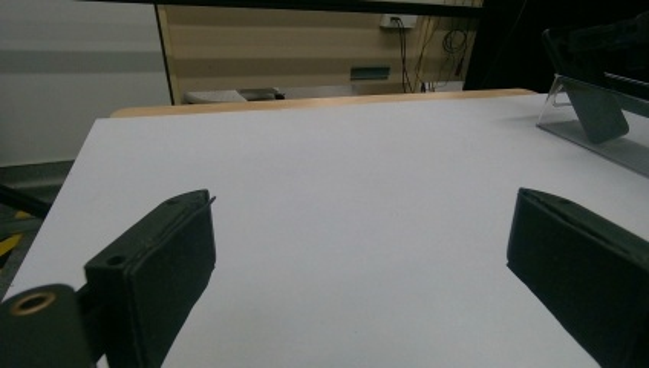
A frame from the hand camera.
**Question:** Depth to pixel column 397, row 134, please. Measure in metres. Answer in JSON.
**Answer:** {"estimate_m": 0.41}

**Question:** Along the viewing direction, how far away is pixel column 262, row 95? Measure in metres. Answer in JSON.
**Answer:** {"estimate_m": 1.51}

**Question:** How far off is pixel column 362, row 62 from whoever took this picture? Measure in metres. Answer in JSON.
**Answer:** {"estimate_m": 1.59}

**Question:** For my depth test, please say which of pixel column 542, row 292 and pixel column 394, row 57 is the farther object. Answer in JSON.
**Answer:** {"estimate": "pixel column 394, row 57"}

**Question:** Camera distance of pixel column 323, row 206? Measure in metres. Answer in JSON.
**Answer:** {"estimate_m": 0.27}

